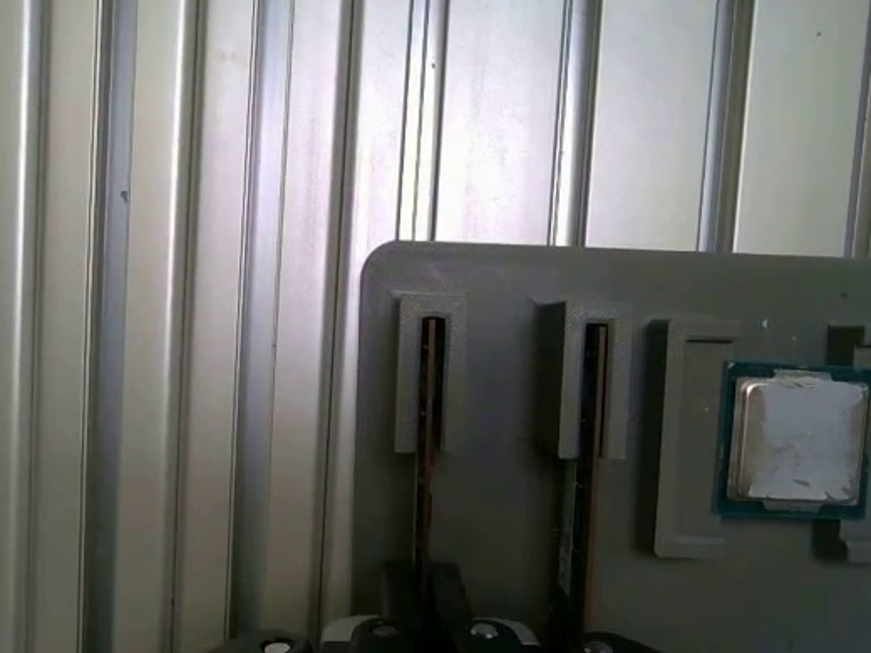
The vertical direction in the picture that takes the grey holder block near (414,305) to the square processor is down.
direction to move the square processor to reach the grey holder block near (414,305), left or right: left
